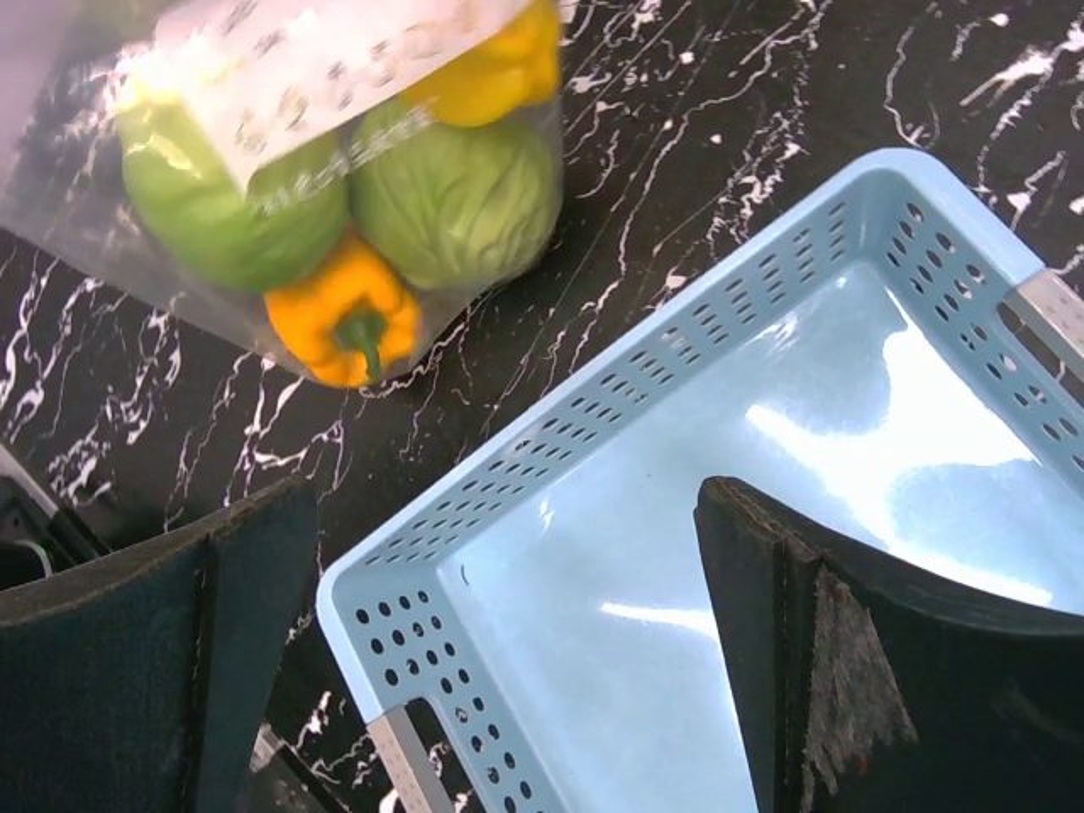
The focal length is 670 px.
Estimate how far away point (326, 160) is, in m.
0.242
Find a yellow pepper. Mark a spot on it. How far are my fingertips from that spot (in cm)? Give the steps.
Where the fingertips would meet: at (506, 488), depth ≈ 14.9 cm
Yellow pepper: at (348, 320), depth ≈ 30.6 cm
Ahead = object depth - fingertip depth = 30.6 - 14.9 = 15.7 cm
Right of the fingertips ≈ -8.2 cm
Down from the fingertips ≈ -5.9 cm
Straight-line distance = √(ahead² + right² + down²) = √(15.7² + (-8.2)² + (-5.9)²) = 18.7 cm
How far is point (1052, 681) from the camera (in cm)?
5.2
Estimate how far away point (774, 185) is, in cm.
31.7
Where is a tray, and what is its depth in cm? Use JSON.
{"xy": [840, 368], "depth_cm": 29.4}
